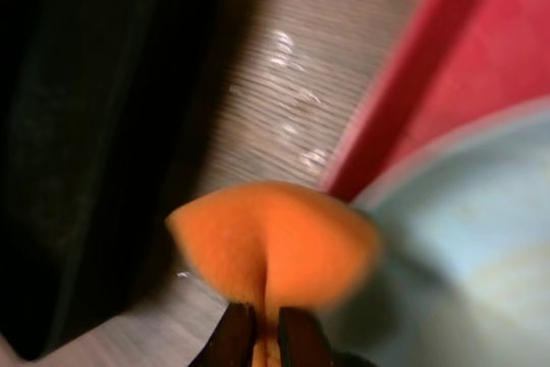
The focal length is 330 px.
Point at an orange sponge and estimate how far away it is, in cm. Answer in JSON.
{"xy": [279, 246], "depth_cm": 8.4}
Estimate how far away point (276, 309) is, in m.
0.079
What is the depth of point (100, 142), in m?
0.197
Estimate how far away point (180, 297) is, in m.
0.164
